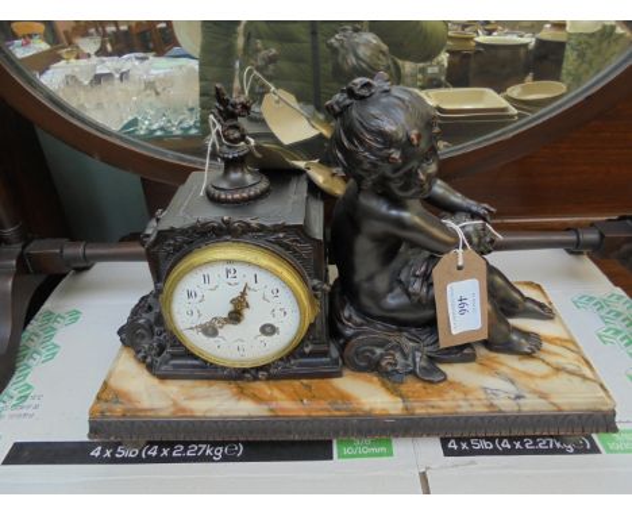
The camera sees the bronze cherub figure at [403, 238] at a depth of 57.7 cm.
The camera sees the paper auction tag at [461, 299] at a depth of 59.4 cm.
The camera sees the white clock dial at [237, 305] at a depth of 57.3 cm.
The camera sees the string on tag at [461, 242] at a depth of 58.3 cm.
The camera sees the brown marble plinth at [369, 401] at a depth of 59.2 cm.
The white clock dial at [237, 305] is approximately 11.1 cm in width.
